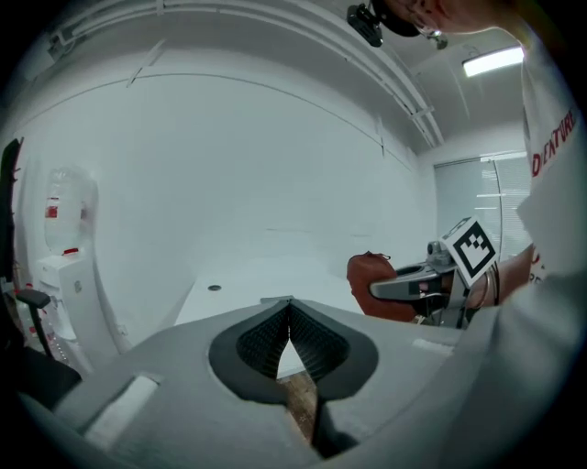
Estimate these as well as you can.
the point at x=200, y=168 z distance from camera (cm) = 65.9
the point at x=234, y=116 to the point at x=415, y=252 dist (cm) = 284.4
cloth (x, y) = x=372, y=279
